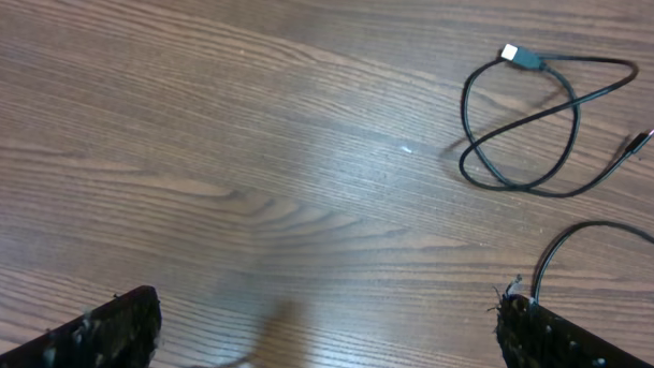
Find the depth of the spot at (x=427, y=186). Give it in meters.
Roughly 0.365 meters from the viewpoint.
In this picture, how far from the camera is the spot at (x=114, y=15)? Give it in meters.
Maybe 0.349 meters.
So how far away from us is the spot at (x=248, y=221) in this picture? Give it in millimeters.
356 millimeters from the camera.
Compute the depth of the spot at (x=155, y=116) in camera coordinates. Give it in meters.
It's about 0.351 meters away.
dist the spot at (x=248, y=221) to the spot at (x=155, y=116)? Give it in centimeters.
About 14.1 centimeters, straight-line.
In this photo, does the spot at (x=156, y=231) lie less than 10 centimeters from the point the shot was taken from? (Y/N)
N
